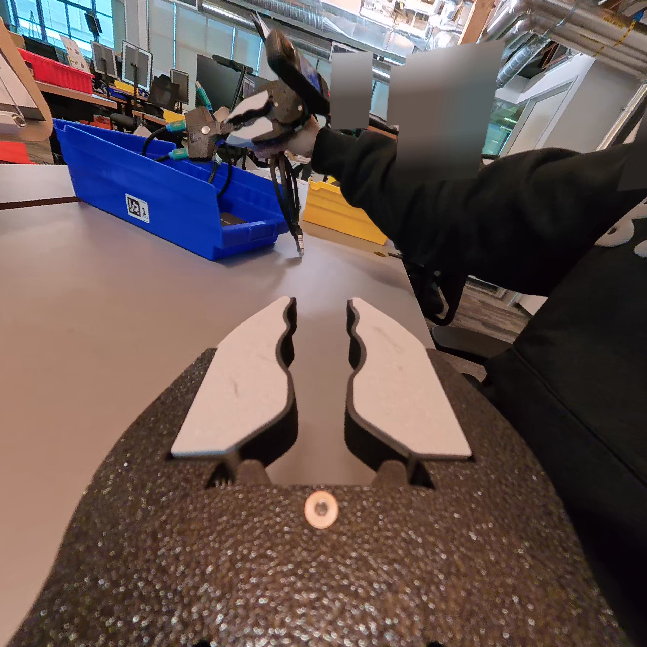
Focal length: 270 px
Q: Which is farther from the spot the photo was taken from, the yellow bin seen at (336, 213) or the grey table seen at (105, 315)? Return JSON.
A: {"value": "yellow bin"}
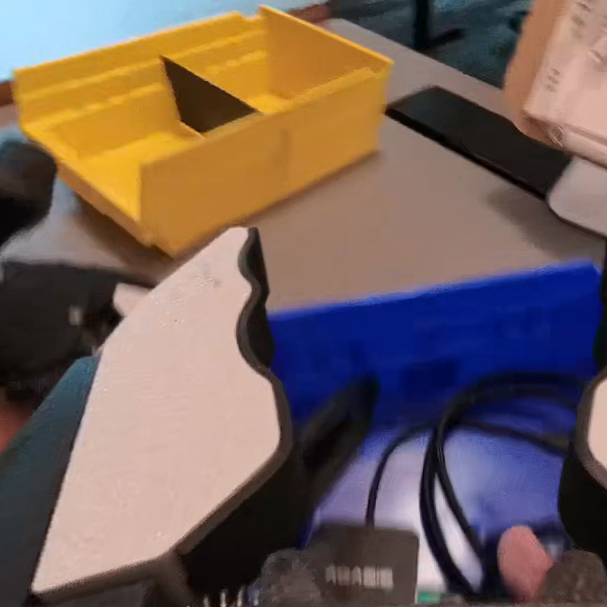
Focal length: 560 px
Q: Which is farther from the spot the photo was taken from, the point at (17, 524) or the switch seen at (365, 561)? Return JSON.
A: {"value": "switch seen at (365, 561)"}
